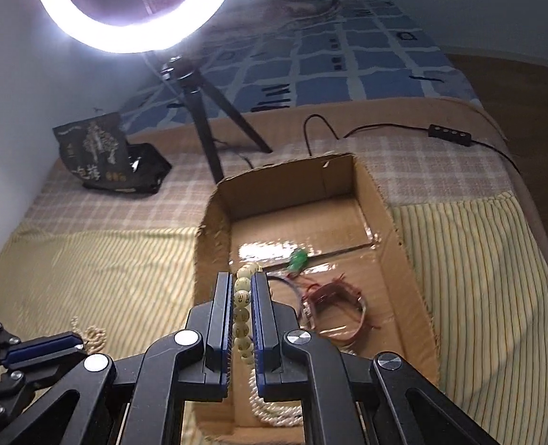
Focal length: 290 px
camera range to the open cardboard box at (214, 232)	30.9 cm
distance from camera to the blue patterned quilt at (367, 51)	65.4 cm
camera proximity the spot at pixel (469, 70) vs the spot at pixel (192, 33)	The spot at pixel (192, 33)
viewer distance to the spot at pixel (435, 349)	16.6 cm
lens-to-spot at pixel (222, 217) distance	33.0 cm
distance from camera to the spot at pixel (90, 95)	71.4 cm
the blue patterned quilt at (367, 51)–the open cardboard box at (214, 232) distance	65.6 cm
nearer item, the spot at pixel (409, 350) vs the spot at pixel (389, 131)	The spot at pixel (409, 350)
